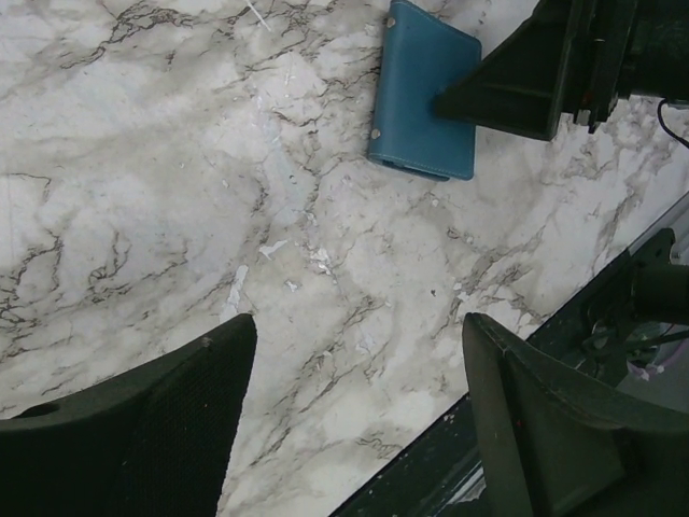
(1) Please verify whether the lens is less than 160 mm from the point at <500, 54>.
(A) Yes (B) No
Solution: (B)
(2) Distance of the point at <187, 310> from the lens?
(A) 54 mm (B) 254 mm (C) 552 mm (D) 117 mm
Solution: (B)
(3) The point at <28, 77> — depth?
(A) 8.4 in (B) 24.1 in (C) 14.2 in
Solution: (A)
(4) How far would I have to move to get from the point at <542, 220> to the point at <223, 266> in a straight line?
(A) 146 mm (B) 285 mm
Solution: (B)
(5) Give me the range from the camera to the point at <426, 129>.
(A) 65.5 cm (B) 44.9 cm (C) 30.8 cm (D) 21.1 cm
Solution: (C)
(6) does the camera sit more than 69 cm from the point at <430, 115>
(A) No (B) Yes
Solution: (A)
